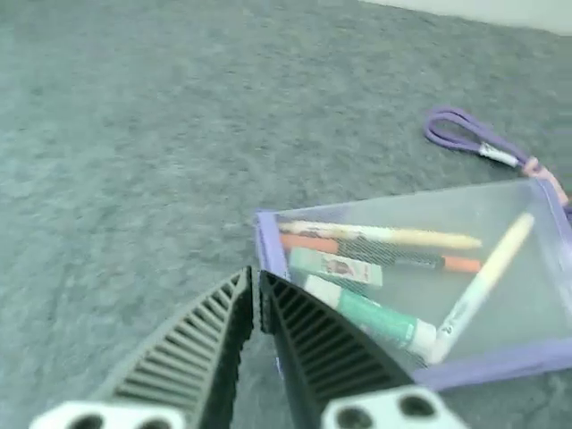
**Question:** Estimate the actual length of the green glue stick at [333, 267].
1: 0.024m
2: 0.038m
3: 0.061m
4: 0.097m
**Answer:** 3

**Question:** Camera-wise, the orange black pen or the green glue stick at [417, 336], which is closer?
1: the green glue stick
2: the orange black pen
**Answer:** 1

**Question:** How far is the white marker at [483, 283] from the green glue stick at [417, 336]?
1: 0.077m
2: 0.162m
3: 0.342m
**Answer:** 1

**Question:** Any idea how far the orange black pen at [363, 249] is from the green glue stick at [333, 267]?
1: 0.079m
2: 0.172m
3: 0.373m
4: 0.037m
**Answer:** 4

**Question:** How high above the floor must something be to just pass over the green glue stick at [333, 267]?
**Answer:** 0.018m.

